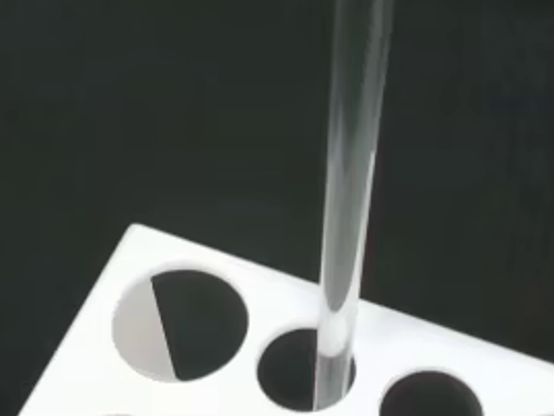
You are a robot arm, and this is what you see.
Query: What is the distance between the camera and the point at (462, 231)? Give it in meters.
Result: The camera is 0.404 meters from the point at (462, 231).
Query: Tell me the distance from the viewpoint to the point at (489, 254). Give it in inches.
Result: 15.7 inches from the camera.
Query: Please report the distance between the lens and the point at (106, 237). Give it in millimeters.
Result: Around 408 millimeters.
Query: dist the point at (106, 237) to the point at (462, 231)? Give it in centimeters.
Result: Approximately 11.5 centimeters.
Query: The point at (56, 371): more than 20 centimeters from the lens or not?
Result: Yes
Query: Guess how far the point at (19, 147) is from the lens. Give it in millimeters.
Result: I'd say 431 millimeters.
